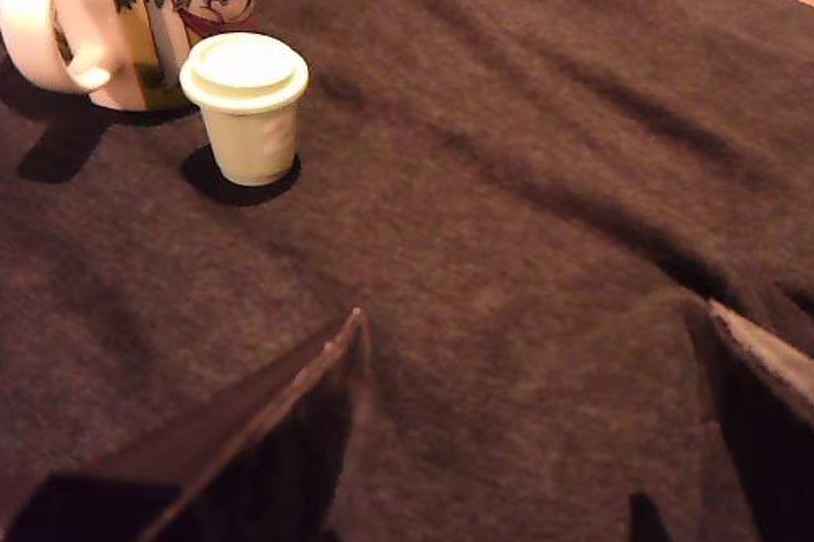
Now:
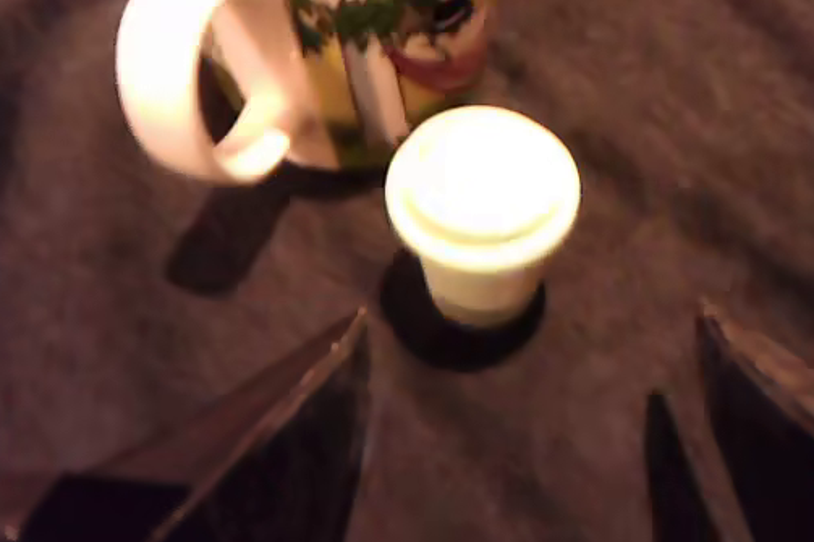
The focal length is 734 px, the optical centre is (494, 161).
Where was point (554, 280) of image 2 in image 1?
[306, 156]
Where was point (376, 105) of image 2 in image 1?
[170, 50]
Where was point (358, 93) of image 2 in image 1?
[157, 38]
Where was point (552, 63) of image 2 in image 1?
[304, 43]
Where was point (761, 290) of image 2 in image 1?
[439, 151]
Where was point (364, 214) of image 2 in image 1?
[167, 132]
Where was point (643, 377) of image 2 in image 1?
[364, 198]
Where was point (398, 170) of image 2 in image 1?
[189, 65]
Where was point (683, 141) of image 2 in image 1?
[393, 81]
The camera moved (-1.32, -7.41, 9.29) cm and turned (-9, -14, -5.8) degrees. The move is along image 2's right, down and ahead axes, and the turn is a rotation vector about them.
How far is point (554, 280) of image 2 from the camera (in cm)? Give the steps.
Match in image 1: (306, 156)
Lens distortion: small
With the camera's turn undone = (306, 156) rotated by (9, 14, 5.8) degrees = (495, 31)
Shift in y = 31 - 280 = -249 px
Pixels from centre = 31 - 161 = -130 px
Depth = (focal length * move down - pixels from centre * move ahead) / shift = (734 * (-7.41) - (-130) * 9.29) / (-249) = (-5438.94 - (-1207.7)) / (-249) = -4231.24 / (-249) = 17.0 cm
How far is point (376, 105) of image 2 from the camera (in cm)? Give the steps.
Match in image 1: (170, 50)
Lens distortion: small
With the camera's turn undone = (170, 50) rotated by (9, 14, 5.8) degrees = (377, -82)
Shift in y = -82 - 105 = -187 px
Pixels from centre = -82 - 161 = -243 px
Depth = (focal length * move down - pixels from centre * move ahead) / shift = (734 * (-7.41) - (-243) * 9.29) / (-187) = (-5438.94 - (-2257.47)) / (-187) = -3181.47 / (-187) = 17.0 cm
